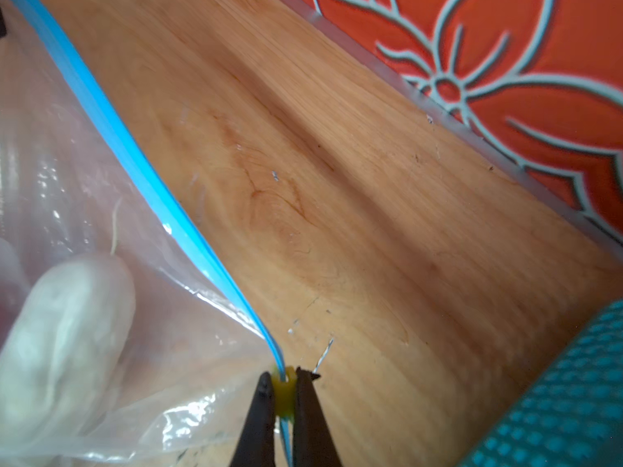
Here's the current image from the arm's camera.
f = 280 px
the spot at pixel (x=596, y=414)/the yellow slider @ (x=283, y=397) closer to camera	yellow slider @ (x=283, y=397)
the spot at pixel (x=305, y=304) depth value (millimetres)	201
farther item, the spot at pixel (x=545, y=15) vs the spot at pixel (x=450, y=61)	spot at pixel (x=450, y=61)
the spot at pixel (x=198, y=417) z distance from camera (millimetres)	174
